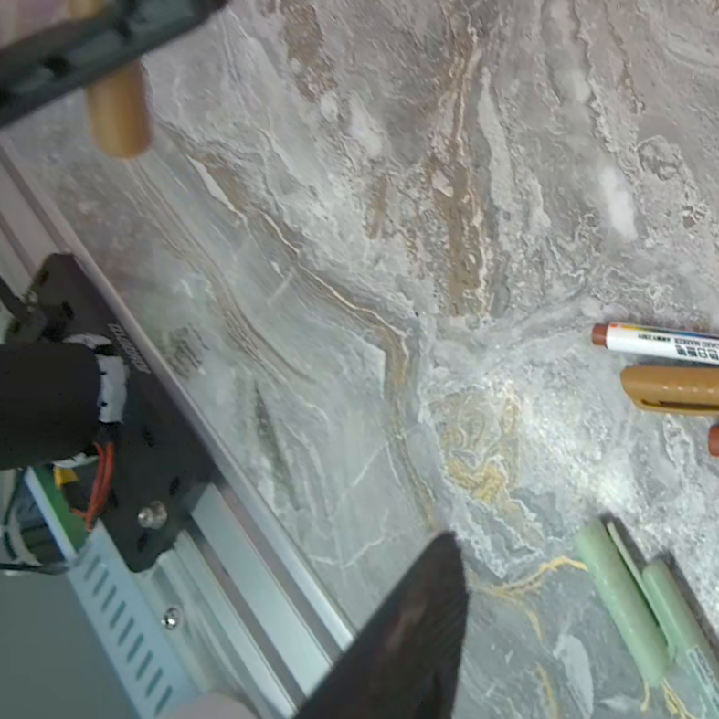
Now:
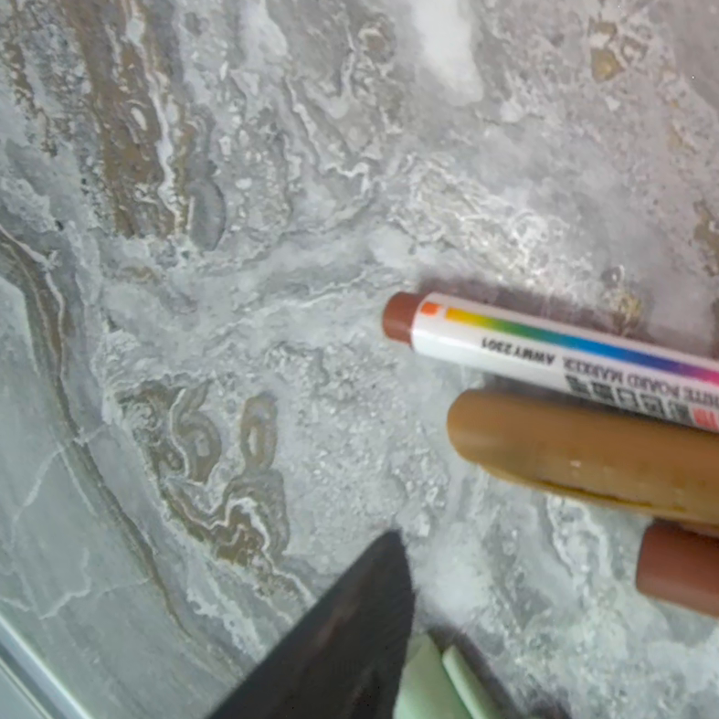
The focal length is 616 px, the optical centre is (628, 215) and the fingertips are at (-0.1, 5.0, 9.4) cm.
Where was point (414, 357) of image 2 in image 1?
[601, 357]
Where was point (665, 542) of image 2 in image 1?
out of view
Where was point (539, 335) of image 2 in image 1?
[663, 332]
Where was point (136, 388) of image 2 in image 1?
[442, 399]
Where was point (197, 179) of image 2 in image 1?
[497, 284]
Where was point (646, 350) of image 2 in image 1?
[709, 336]
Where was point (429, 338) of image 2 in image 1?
[614, 339]
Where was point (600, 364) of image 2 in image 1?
[690, 339]
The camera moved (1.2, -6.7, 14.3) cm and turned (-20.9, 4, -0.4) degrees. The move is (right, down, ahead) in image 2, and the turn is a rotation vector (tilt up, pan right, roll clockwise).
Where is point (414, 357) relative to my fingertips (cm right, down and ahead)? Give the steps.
Same point in image 1: (601, 357)
Lens distortion: small
Corrected for the turn = (601, 357) rotated by (20.9, -4, 0.4) degrees = (558, 129)
Disparity in y = 129 - 357 = -228 px
Pixels from centre = 129 - 215 = -86 px
Depth = (focal length × move down - pixels from centre × move ahead) / disparity = (616 × (-6.7) - (-86) × 14.3) / (-228) = (-4127.2 - (-1229.8)) / (-228) = -2897.4 / (-228) = 12.7 cm
Right of the camera ≈ -4.4 cm
Down from the camera ≈ 2.7 cm
Offset = (right, down, depth) - fingertips = (-4.4, 2.7, 12.7) - (-0.1, 5.0, 9.4) = (-4.3, -2.3, 3.3) cm
Between the fingers? no
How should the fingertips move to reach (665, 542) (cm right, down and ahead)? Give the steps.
Same point in image 1: out of view, so can't triangulate
Depth ≈ 10.8 cm
Right of the camera ≈ 0.6 cm
Down from the camera ≈ 5.4 cm
Offset = (right, down, depth) - fingertips = (0.6, 5.4, 10.8) - (-0.1, 5.0, 9.4) = (0.7, 0.4, 1.4) cm
Between the fingers? maybe
